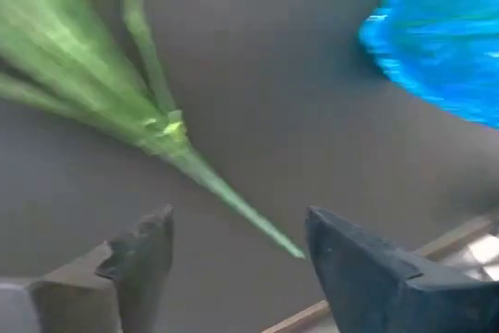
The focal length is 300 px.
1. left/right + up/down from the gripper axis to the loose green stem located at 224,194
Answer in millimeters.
Left 6 mm / down 21 mm
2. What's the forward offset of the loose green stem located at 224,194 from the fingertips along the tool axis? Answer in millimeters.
68 mm
